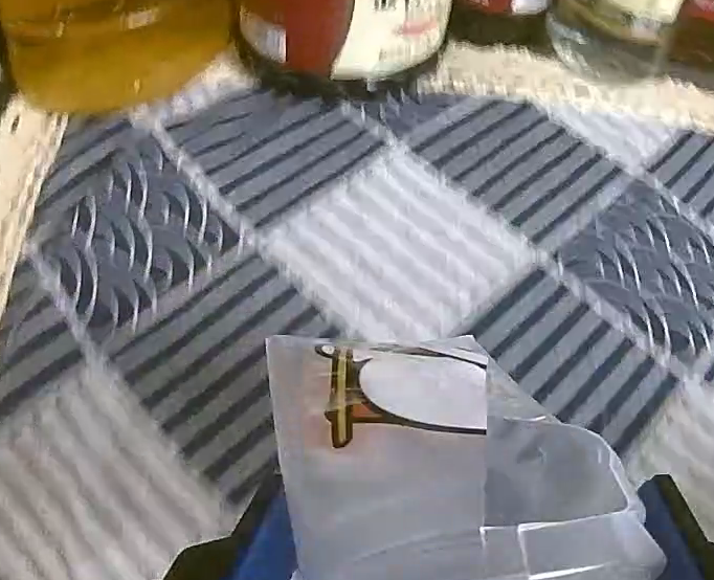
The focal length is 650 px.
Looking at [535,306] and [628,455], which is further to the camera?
[535,306]

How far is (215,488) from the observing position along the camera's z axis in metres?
0.189

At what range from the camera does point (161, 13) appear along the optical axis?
0.841ft

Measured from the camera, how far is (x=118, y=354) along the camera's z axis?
8.29 inches

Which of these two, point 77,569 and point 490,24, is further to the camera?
point 490,24

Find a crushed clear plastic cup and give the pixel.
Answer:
(439,495)

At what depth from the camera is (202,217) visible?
243mm

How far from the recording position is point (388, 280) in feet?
0.762

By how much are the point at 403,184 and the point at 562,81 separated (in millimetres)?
113

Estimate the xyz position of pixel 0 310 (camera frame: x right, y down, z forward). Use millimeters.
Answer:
(-134, 6, 215)

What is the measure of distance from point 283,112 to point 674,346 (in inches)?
7.45

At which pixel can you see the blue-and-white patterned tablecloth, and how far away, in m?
(427, 233), 0.244 m

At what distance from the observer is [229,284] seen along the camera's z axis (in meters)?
0.228

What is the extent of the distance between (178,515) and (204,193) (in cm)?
12.3

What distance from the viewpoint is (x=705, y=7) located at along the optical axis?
0.286 m

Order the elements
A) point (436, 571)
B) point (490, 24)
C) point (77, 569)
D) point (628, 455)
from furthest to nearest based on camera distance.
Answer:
1. point (490, 24)
2. point (628, 455)
3. point (77, 569)
4. point (436, 571)

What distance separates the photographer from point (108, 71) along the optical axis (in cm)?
26.3

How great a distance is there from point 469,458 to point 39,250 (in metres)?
0.201

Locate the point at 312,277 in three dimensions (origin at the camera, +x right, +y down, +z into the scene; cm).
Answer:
(-1.6, -0.4, 23.1)
